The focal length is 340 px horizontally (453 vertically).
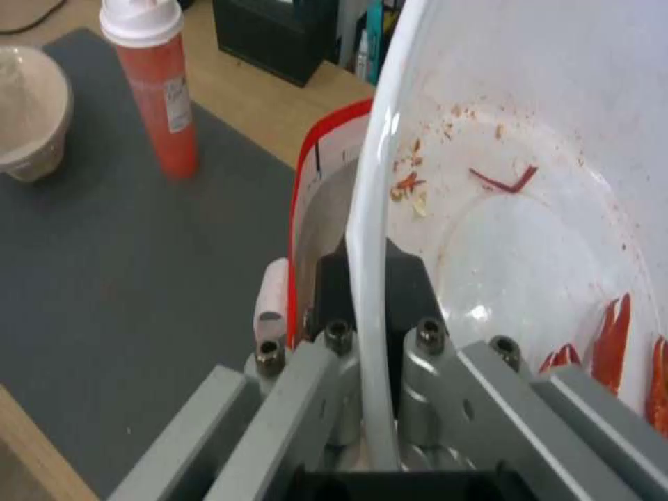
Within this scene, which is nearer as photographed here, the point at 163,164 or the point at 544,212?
the point at 544,212

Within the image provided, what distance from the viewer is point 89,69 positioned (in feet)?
2.076

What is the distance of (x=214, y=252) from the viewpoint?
47.4cm

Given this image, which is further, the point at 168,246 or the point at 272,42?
the point at 272,42

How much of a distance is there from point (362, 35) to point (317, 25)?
0.323 m

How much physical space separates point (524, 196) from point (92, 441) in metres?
0.430

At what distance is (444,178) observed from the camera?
17.7 centimetres

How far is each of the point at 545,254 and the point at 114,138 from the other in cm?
62.4

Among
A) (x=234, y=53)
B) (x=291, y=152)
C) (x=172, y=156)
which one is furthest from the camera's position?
(x=234, y=53)

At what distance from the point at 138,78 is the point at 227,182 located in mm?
162

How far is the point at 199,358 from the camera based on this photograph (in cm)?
40.3

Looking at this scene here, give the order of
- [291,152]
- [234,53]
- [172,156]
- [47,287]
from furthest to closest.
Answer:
1. [234,53]
2. [291,152]
3. [172,156]
4. [47,287]

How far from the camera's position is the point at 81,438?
0.351m

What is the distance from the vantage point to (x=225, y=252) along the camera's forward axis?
0.476 meters

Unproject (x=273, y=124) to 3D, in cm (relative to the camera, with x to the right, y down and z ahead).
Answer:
(-11.0, -16.7, 61.6)

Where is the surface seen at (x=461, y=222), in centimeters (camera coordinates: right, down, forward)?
(6.8, -1.0, 18.0)

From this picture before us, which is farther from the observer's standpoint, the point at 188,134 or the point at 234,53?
the point at 234,53

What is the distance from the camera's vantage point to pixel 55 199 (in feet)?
1.597

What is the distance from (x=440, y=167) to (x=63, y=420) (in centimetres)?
42.3

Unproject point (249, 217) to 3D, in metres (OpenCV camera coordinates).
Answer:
(-0.128, -0.034, 0.509)

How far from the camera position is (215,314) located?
0.432 m

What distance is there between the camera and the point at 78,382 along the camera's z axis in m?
0.376

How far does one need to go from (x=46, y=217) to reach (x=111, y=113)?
7.22 inches
